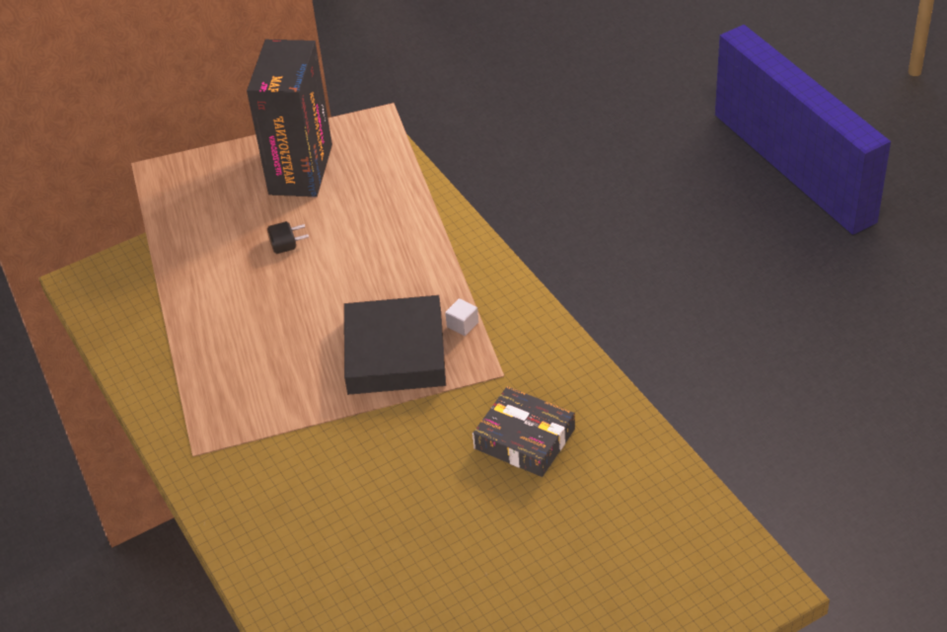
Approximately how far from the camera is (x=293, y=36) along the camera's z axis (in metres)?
2.257

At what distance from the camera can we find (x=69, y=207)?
223.8cm

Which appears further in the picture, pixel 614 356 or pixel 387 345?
pixel 614 356

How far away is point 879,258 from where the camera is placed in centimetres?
309.1

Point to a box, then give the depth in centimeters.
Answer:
(394, 345), 178.5 centimeters

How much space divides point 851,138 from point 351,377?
5.133 ft

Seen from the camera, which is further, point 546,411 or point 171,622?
point 171,622

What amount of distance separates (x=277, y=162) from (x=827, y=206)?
5.015 ft

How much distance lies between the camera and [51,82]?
6.880ft

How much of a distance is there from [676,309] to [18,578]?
128.5 cm

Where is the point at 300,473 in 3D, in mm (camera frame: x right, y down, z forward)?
(-185, 168, 1707)

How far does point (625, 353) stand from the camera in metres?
2.962

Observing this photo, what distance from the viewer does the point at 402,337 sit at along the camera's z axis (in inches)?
70.58

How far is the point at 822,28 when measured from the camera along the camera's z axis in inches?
141.84

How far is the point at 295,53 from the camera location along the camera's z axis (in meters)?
1.938

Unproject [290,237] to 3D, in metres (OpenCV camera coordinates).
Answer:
(-0.221, -0.095, 1.927)

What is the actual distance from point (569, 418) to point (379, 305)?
0.902ft

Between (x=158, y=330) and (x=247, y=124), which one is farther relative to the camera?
(x=247, y=124)
